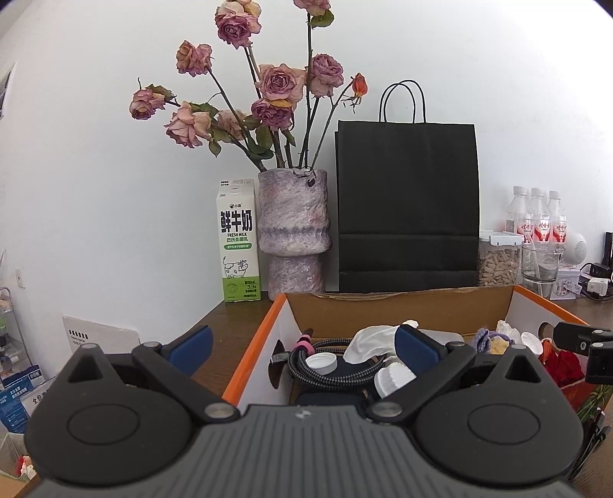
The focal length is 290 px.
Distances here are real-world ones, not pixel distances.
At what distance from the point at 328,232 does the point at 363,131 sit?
19.2 centimetres

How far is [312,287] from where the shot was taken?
515mm

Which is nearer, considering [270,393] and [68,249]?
[270,393]

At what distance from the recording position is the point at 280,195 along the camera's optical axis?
0.467 meters

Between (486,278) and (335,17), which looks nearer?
(486,278)

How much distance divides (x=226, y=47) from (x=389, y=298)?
663 millimetres

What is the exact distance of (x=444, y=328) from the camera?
1.124ft

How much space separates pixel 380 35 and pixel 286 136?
0.376 metres

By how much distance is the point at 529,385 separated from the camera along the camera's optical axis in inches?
2.17

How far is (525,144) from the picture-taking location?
1.596 feet

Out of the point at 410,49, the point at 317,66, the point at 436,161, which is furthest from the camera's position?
the point at 410,49

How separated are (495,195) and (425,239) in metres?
0.250

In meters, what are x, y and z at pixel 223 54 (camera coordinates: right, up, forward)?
(-0.194, 0.485, 0.544)

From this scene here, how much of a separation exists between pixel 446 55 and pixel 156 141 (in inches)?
28.81

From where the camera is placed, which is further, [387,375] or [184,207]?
[184,207]

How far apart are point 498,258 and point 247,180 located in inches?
19.75

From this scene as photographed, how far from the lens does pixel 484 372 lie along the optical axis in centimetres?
7.8

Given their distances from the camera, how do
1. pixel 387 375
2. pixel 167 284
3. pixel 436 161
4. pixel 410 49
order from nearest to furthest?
pixel 387 375, pixel 436 161, pixel 410 49, pixel 167 284

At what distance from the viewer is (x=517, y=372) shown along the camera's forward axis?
0.072 m

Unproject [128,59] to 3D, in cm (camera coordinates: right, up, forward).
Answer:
(-52.1, 58.4, 57.2)

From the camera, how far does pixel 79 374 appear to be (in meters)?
0.064

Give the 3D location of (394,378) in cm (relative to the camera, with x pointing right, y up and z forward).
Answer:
(6.8, -9.3, 19.6)

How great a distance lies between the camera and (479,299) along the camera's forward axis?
330 millimetres
